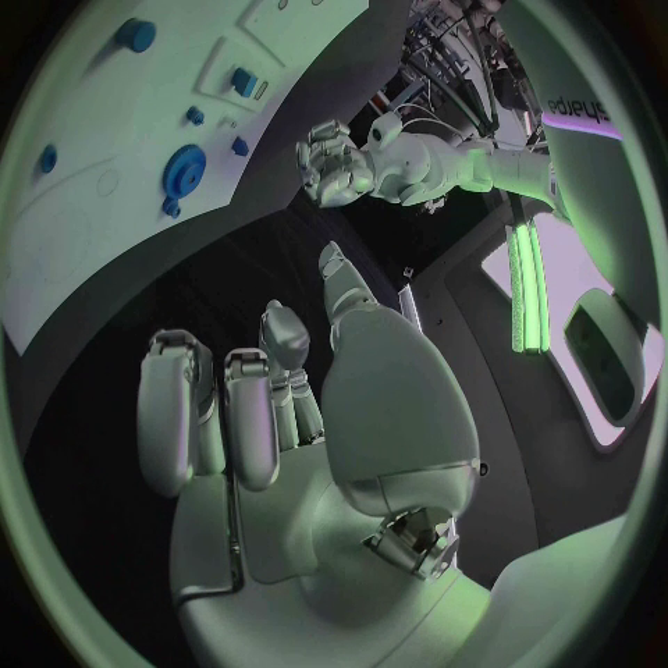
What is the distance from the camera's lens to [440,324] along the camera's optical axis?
1905mm

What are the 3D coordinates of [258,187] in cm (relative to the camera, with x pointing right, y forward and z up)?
(-17.2, 38.5, 28.4)

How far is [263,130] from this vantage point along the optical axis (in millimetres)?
232

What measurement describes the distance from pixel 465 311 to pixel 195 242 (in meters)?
2.260

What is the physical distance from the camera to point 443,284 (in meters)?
2.238

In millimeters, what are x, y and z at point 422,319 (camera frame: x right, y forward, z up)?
(1169, 2178, 137)

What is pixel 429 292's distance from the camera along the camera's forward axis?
2368mm

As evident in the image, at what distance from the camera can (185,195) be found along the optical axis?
6.84 inches

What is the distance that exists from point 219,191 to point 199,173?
10.9 centimetres

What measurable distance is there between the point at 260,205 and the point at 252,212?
0.110 ft

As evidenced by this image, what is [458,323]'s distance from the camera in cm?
171.8

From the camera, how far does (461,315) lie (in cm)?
173.7

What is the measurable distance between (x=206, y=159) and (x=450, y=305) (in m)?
2.380

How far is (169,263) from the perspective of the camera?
0.266 metres

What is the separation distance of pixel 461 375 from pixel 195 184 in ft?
6.149

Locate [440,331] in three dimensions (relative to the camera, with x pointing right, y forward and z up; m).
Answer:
(1.228, 1.855, 0.010)

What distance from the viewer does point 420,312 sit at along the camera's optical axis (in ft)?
7.474
